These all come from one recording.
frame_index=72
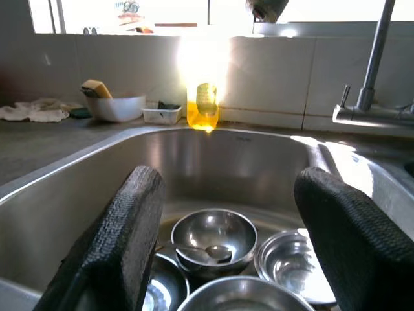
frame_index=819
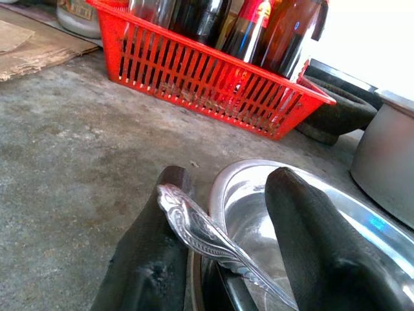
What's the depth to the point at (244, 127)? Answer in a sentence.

The depth of the point at (244, 127) is 35.6 cm.

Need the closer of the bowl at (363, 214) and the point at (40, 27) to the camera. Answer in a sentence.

Out of the bowl at (363, 214) and the point at (40, 27), closest to the camera is the bowl at (363, 214).

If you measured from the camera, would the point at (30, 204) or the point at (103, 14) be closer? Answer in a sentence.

Weighing the point at (30, 204) against the point at (103, 14) for camera distance, the nearer is the point at (30, 204).

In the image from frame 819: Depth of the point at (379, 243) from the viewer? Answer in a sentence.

The range from the camera to the point at (379, 243) is 18.2 cm.

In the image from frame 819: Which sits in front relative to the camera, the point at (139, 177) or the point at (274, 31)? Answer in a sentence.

From the camera's viewpoint, the closer of the point at (139, 177) and the point at (274, 31) is the point at (139, 177).

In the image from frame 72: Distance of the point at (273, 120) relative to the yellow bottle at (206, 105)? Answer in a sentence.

The estimated distance from the point at (273, 120) to the yellow bottle at (206, 105) is 16.0 cm.

